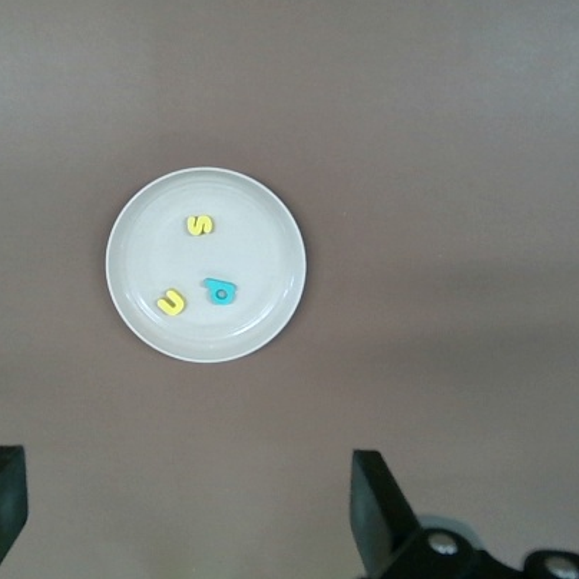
How far should the hand move laterally to line up with the beige plate at (x=262, y=222)?
Right by 4.7 cm

Is the beige plate at (x=262, y=222) beyond where the jaws end up after a 50 cm advance along their pointing direction?
No

To aim the TCP right at the beige plate at (x=262, y=222), is that up or down in the image?
Up

